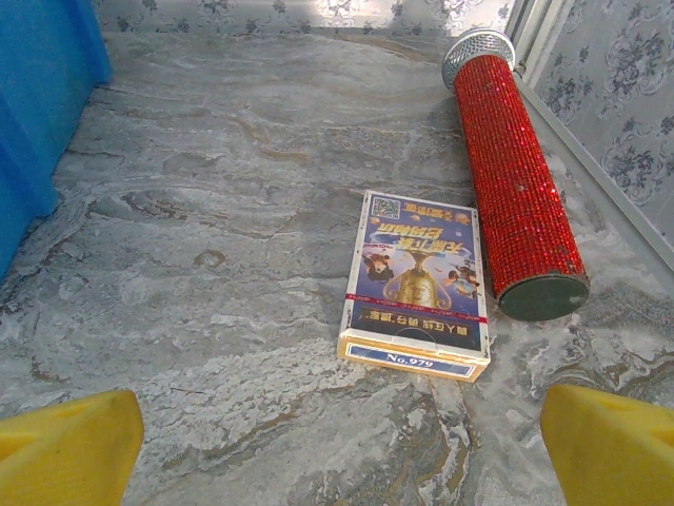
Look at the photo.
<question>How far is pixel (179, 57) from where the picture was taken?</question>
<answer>332 mm.</answer>
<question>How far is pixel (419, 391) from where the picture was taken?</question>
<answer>168 mm.</answer>
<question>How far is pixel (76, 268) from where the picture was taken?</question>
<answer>193 mm.</answer>
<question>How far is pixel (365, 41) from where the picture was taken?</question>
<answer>379 mm.</answer>
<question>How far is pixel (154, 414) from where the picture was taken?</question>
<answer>154 mm.</answer>
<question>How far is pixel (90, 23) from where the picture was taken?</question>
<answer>267 mm.</answer>
